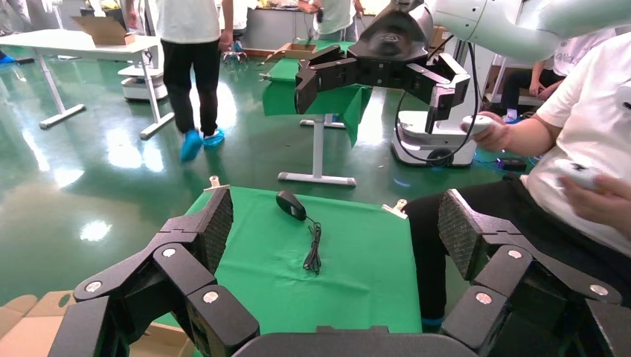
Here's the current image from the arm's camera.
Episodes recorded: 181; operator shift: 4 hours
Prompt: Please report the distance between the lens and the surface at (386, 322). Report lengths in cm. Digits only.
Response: 59.8

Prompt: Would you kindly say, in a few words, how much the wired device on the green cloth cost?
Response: Sorry, I can't tell its price.

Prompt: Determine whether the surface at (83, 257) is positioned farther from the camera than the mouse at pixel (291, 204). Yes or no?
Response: yes

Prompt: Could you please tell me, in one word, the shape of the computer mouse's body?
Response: Oval

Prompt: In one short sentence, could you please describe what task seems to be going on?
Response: A person with handheld controllers seems to be operating a robot to handle a computer mouse on a green-covered table.

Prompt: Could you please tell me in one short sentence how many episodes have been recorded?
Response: So far, 181 episodes have been recorded.

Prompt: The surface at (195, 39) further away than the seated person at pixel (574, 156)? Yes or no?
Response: yes

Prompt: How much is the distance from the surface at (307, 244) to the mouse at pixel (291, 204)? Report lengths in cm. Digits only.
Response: 11.8

